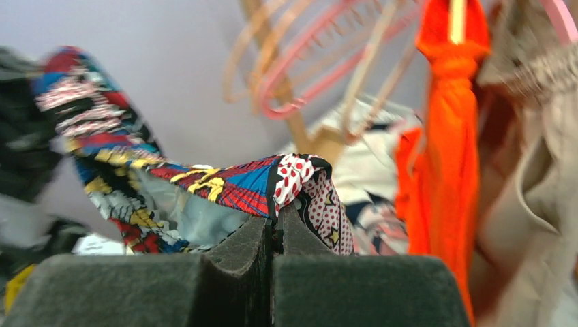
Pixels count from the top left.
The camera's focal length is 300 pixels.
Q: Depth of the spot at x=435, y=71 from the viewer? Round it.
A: 30 centimeters
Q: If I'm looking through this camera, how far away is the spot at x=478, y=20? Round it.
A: 39 centimeters
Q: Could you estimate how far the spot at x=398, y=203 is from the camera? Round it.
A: 64 centimeters
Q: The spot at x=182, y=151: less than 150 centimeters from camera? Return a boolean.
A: true
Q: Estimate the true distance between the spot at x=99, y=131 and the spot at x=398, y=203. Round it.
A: 57 centimeters
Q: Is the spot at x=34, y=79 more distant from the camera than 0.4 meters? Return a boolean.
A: false
